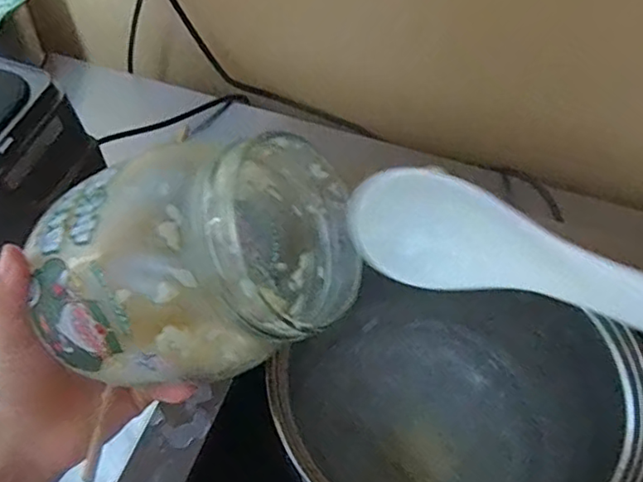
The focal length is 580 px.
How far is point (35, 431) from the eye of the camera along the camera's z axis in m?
0.274

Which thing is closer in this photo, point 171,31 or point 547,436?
point 547,436

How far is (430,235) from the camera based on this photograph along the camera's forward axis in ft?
0.660

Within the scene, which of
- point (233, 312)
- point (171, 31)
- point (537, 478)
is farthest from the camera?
point (171, 31)

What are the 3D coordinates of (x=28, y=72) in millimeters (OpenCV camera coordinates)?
(-312, -175, 618)

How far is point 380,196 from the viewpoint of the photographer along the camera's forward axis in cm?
20.6

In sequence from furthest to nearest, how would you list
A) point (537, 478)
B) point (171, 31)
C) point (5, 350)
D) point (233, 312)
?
point (171, 31) > point (537, 478) > point (5, 350) > point (233, 312)

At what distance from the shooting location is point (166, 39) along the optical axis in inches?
35.54

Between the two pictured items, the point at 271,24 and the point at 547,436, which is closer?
the point at 547,436

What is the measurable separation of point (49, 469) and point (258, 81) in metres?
0.814

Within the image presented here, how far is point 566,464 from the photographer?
1.262 ft

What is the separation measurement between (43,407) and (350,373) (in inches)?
8.82

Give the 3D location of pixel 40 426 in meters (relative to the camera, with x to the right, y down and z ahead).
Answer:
(-0.145, 0.095, 0.275)

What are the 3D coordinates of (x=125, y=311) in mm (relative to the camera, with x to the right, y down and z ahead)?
(-75, 28, 213)

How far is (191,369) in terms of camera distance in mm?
232

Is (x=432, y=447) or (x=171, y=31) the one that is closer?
(x=432, y=447)

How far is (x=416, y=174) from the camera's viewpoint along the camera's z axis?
0.653ft

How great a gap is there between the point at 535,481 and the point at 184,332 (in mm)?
286

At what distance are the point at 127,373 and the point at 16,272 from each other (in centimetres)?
6.5

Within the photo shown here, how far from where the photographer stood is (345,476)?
0.387 m

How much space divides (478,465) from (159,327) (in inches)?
10.87

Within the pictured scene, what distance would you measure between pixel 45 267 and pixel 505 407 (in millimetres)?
325

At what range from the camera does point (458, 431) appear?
16.08 inches
